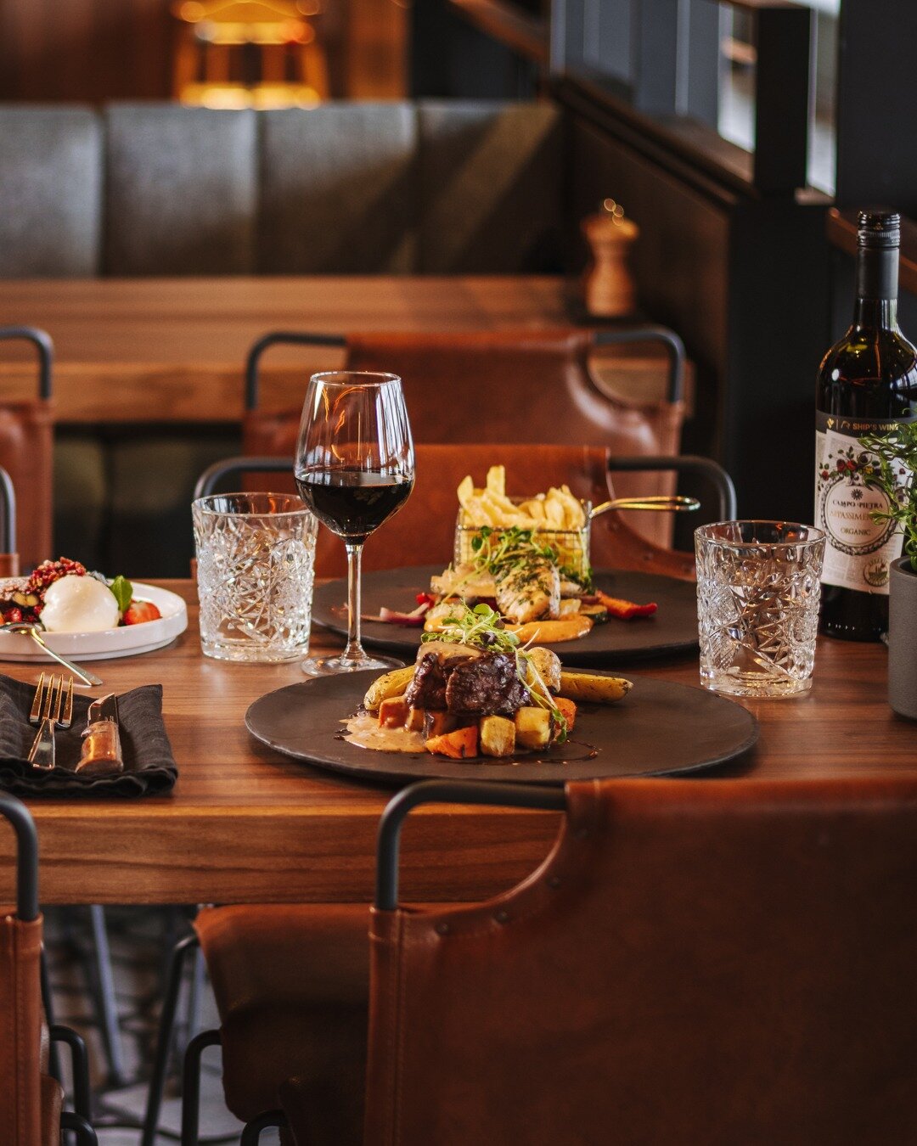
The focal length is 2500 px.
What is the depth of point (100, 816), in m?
1.333
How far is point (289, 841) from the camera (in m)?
1.337
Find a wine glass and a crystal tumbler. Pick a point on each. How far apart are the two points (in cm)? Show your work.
Wine glass: pixel (353, 478), depth ≈ 156.6 cm
Crystal tumbler: pixel (756, 606), depth ≈ 153.3 cm
Offset in the image plane ≈ 26.2 cm
Depth offset = 156.6 - 153.3 = 3.3 cm
Total distance = √(offset in the image plane² + depth offset²) = √(26.2² + 3.3²) = 26.4 cm
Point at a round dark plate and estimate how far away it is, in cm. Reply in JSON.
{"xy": [606, 730], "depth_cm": 143.7}
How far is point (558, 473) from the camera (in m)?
2.045
